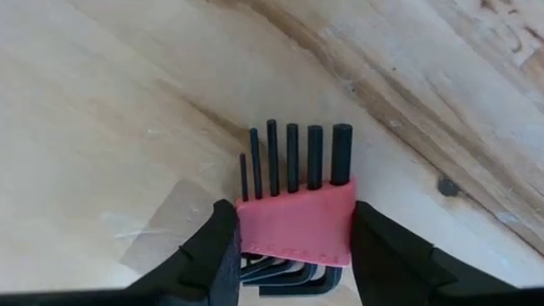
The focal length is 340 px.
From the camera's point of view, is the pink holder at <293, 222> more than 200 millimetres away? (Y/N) N
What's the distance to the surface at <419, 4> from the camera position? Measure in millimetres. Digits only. 93
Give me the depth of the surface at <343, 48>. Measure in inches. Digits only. 3.8
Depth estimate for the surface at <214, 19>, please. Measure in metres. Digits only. 0.094
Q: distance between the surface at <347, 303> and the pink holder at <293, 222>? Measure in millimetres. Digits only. 47
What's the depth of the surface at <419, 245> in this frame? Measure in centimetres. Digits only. 7.9
